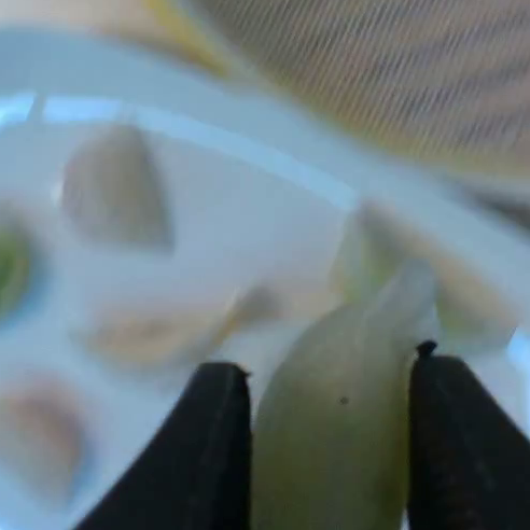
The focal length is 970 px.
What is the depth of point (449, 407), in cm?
10.0
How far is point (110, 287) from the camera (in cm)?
31.2
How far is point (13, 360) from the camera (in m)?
0.319
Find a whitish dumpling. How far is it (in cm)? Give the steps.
Location: (114, 189)
Endpoints: (93, 139), (129, 246)
Span in the image = sqrt((129 - 93)**2 + (246 - 139)**2) = 113 px
True span ~ 3.6 cm
Depth = focal length * true span / span in the image = 970 * 3.6 / 113 = 30.9 cm
